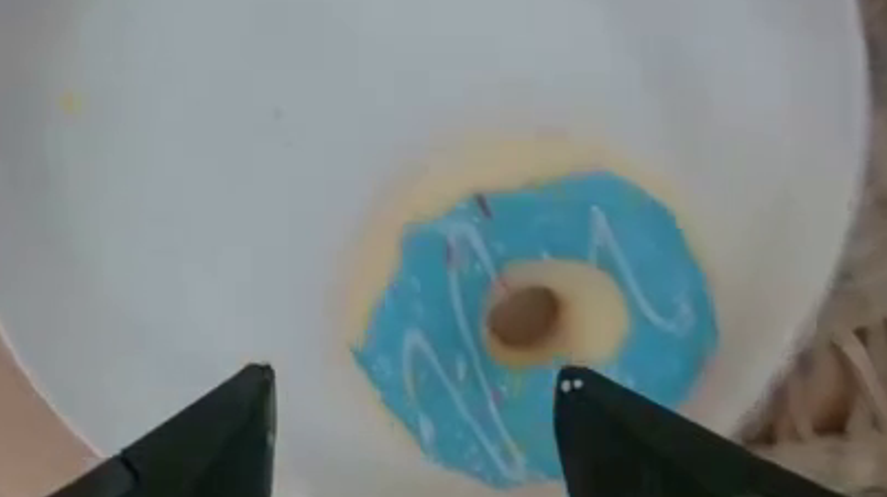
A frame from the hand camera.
Relative to the gripper's fingertips, the white plate @ (205, 157) is positioned 4.8 cm left, 2.5 cm up and 7.6 cm forward.
The left/right displacement of the blue-iced donut @ (538, 324) relative to the tool tip is 2.9 cm right.
The blue-iced donut @ (538, 324) lies ahead of the gripper tips, along the gripper axis, by 4.9 cm.
